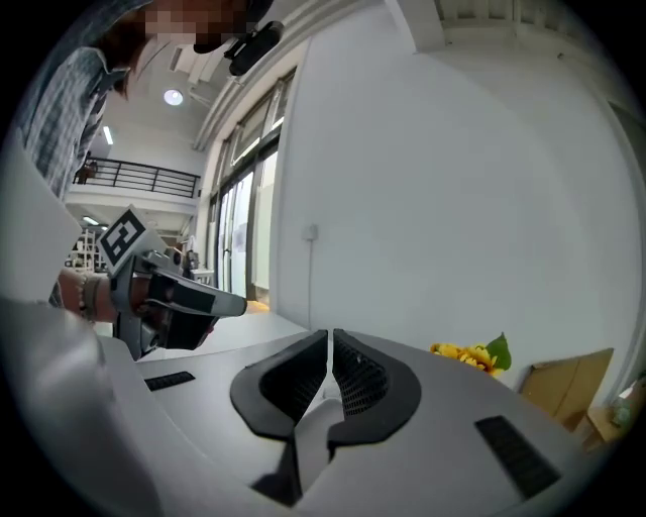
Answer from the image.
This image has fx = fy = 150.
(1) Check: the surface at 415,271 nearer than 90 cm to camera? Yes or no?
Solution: Yes.
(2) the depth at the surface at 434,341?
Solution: About 46.7 cm.
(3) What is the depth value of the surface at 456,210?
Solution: About 44.4 cm.
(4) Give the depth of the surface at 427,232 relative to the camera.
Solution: About 50.8 cm.
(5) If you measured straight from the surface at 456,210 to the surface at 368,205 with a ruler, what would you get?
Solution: About 35.3 cm.
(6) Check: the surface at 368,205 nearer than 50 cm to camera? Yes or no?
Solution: No.
